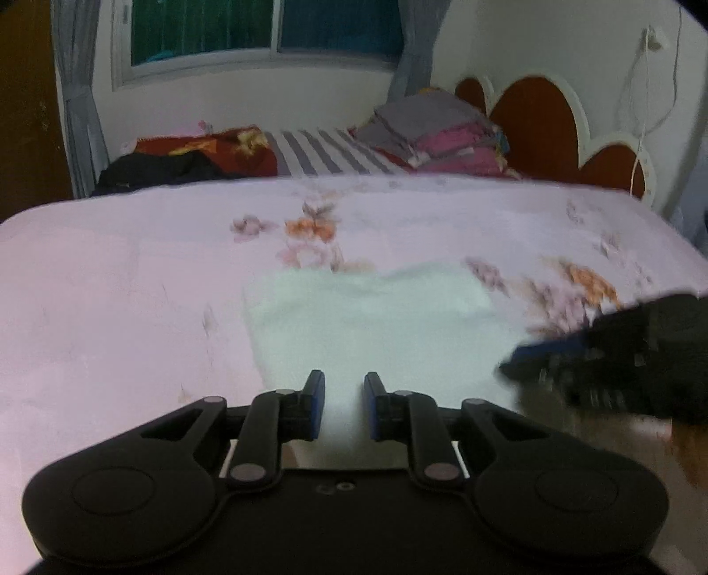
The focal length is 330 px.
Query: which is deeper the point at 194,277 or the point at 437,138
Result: The point at 437,138
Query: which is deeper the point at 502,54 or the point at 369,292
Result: The point at 502,54
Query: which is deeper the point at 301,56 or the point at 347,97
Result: The point at 347,97
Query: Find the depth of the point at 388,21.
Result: Roughly 1.41 m
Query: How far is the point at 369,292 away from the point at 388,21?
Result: Roughly 2.03 m
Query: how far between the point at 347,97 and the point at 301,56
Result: Roughly 0.37 m
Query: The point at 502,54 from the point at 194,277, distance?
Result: Roughly 2.03 m
